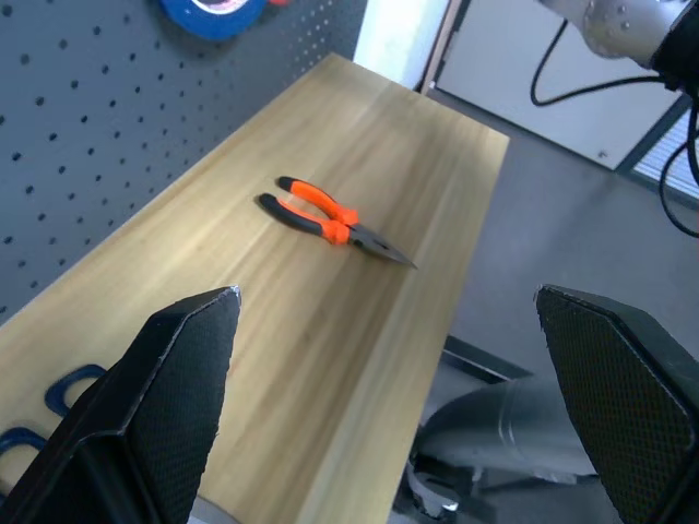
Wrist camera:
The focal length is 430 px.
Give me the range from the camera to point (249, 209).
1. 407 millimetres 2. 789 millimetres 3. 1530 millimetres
1

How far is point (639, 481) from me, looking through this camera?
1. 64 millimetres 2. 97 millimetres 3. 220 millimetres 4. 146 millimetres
1

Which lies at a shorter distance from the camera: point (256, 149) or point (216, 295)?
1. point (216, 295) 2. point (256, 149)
1

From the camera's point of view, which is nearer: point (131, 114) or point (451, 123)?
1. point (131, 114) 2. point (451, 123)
1

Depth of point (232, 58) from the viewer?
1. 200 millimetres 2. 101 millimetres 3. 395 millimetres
3

